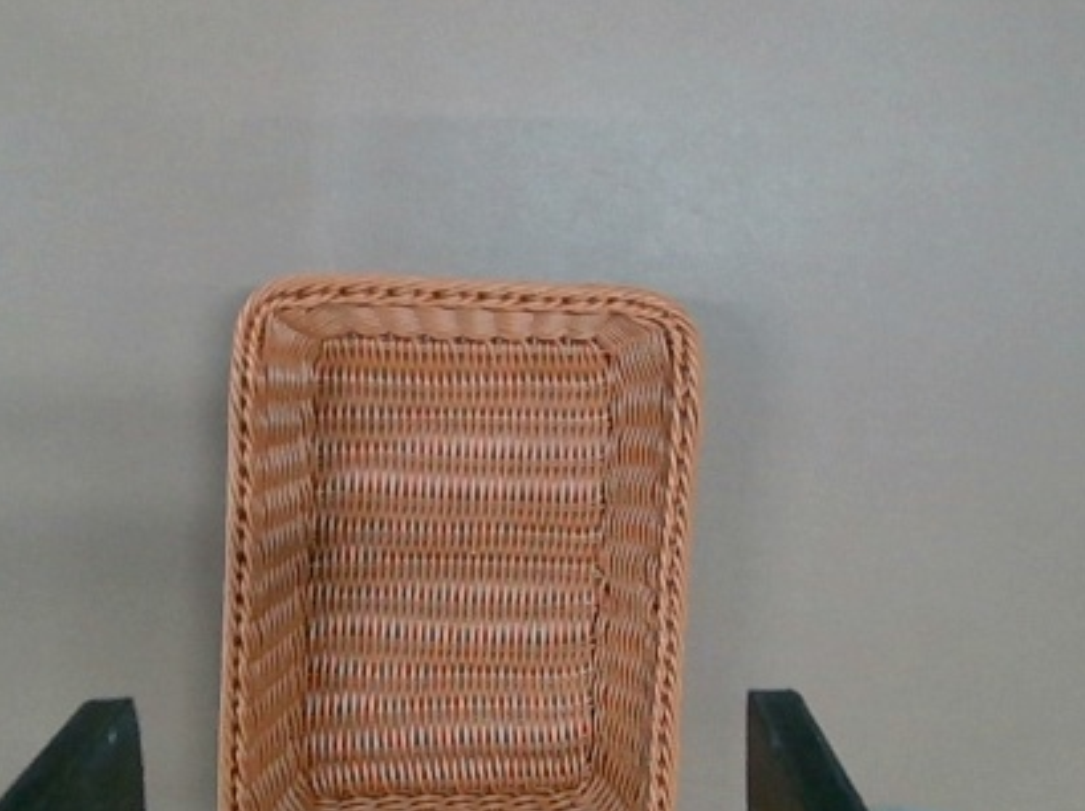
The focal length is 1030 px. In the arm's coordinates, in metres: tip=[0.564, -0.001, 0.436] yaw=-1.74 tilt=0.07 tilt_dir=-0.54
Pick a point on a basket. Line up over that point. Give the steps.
Basket: pixel (462, 454)
Going straight down, the gripper lands at: (467, 406)
Offset right in the image: about -0.003 m
Offset up in the image: about -0.028 m
Image right, in the arm's axes = (cos(yaw), sin(yaw)) = (cos(-1.74), sin(-1.74)) = (-0.168, -0.986)
Image up, in the arm's axes = (-sin(yaw), cos(yaw)) = (0.986, -0.168)
Move = offset right * image right + offset up * image up = -0.003 * (-0.168, -0.986) + (-0.028) * (0.986, -0.168) = (-0.027, 0.008) m
New position = tip + move = (0.564, -0.001) + (-0.027, 0.008) = (0.537, 0.007) m
Length of the move = sqrt((-0.027)^2 + 0.008^2) = 0.028 m
Already lined up (within 0.02 m)? 0.028 >= 0.02, so no
